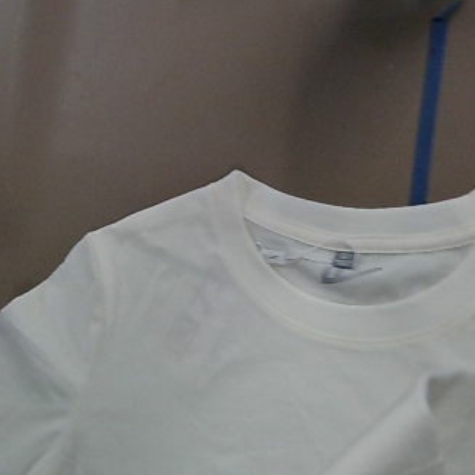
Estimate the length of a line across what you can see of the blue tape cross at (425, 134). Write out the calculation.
True span ~ 12.2 cm
Endpoints: (413, 204), (447, 8)
Apparent span = sqrt((447 - 413)**2 + (204 - 8)**2) = 199 px
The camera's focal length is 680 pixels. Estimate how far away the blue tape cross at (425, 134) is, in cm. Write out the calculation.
Depth = focal length * true span / apparent span = 680 * 12.2 / 199 = 41.7 cm
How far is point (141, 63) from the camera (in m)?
0.516
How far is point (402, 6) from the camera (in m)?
0.427
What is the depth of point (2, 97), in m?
0.580
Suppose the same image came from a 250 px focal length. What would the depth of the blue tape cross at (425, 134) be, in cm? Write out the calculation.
Depth = focal length * true span / apparent span = 250 * 12.2 / 199 = 15.3 cm
